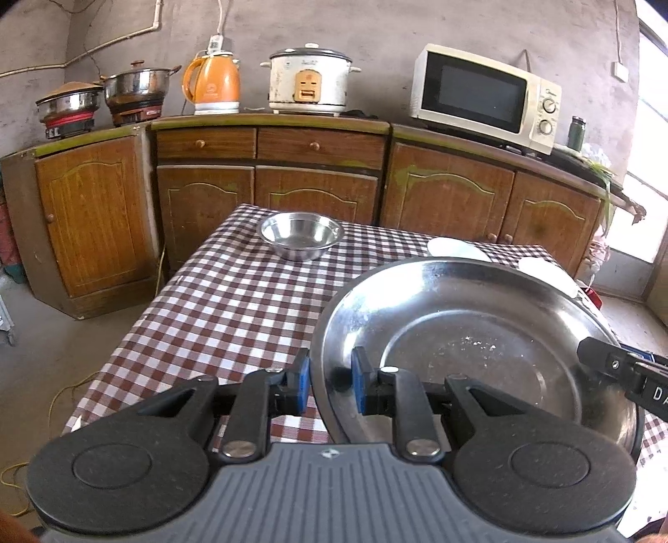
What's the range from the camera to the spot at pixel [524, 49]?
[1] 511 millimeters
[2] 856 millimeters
[2]
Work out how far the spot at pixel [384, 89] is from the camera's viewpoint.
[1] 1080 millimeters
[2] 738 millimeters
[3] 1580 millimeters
[1]
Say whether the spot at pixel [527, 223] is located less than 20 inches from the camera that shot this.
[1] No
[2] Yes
[1]
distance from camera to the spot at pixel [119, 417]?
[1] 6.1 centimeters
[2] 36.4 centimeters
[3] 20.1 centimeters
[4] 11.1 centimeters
[1]
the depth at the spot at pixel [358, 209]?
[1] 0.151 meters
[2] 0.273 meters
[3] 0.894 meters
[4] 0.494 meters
[3]
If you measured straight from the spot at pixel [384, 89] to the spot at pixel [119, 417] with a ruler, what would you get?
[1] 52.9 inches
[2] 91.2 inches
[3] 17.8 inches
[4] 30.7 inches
[1]
